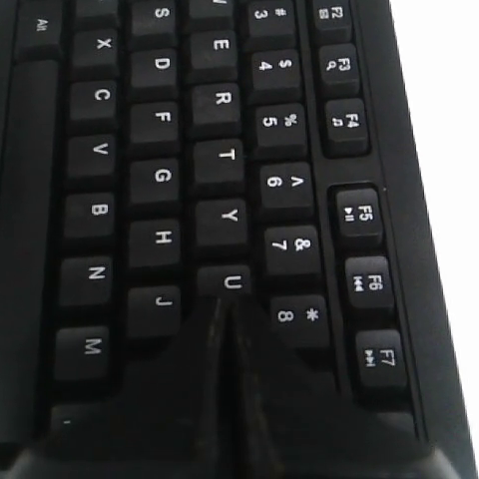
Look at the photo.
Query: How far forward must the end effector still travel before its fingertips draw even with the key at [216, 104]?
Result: 50 mm.
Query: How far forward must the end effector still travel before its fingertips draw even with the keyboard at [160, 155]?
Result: 43 mm.
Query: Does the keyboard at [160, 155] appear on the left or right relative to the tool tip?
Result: Left.
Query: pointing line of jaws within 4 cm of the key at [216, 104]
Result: No.
